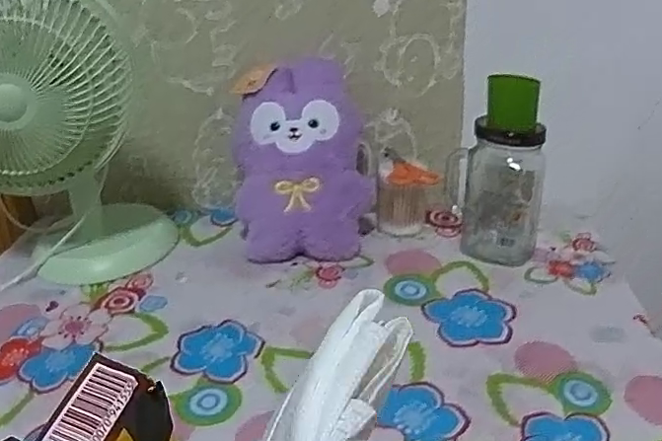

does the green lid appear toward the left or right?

Right

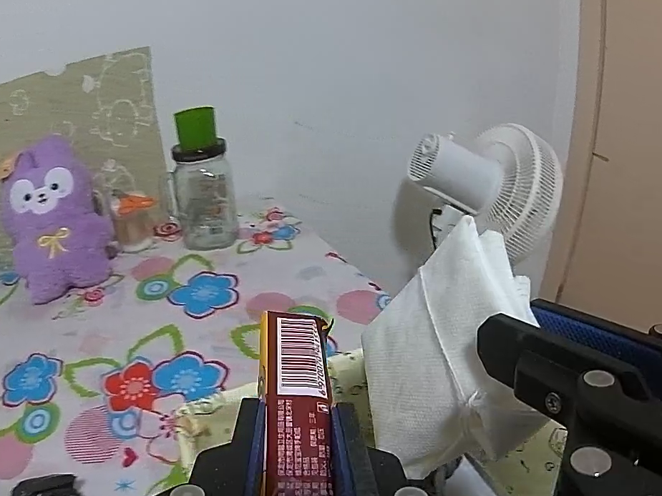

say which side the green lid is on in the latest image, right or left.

Left

